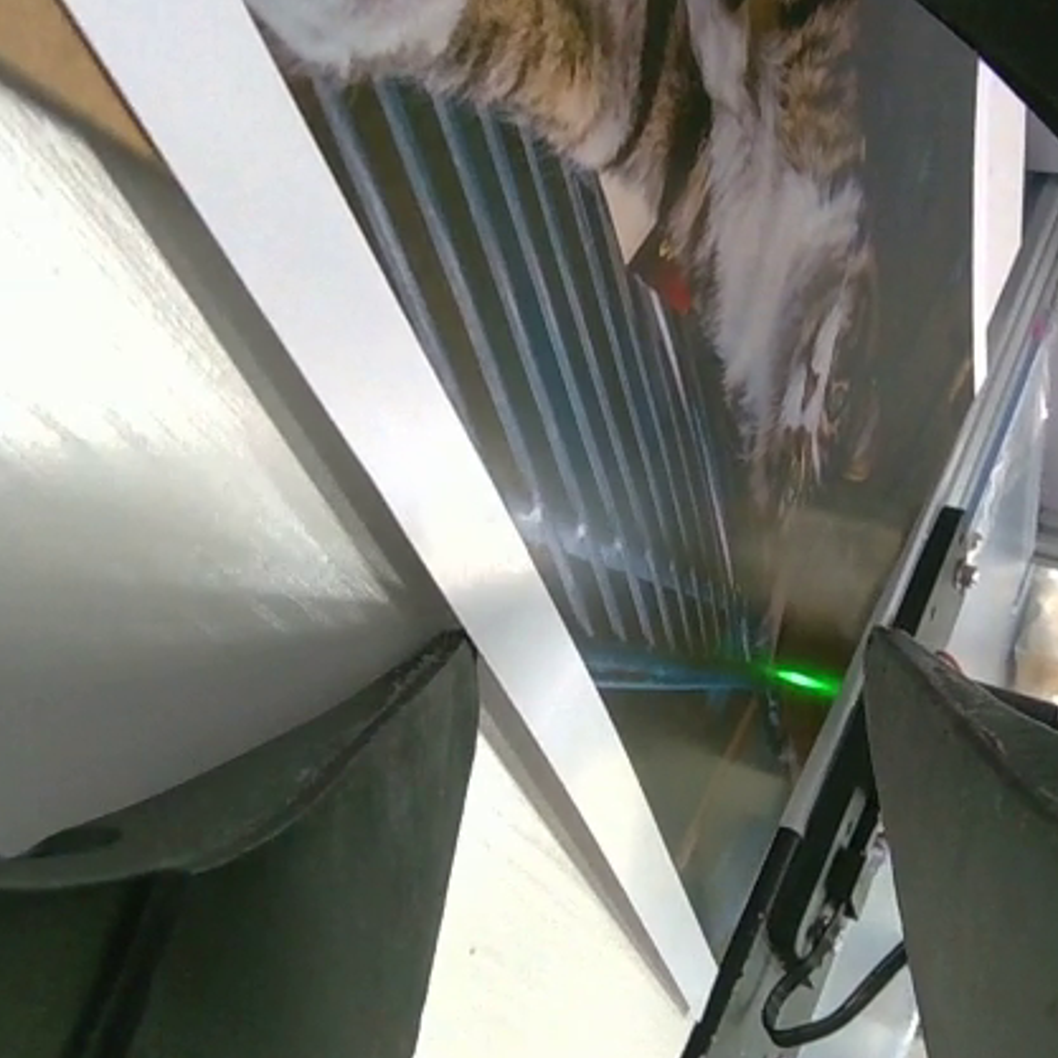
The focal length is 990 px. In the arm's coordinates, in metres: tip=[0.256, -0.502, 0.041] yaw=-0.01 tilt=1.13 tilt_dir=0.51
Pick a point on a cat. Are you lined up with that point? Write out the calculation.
Cat: pixel (605, 29)
Where the gripper would land if it went straight down: (537, 612)
Offset right in the image ~ 0.021 m
Offset up in the image ~ 0.085 m
Image right, in the arm's axes = (cos(yaw), sin(yaw)) = (cos(-0.01), sin(-0.01)) = (1.000, -0.010)
Image up, in the arm's axes = (-sin(yaw), cos(yaw)) = (0.010, 1.000)
Move = offset right * image right + offset up * image up = 0.021 * (1.000, -0.010) + 0.085 * (0.010, 1.000) = (0.022, 0.085) m
Target = tip + move = (0.256, -0.502) + (0.022, 0.085) = (0.278, -0.417) m
Distance to move = sqrt(0.022**2 + 0.085**2) = 0.088 m
Lined up (within 0.02 m)? 0.088 >= 0.02, so no
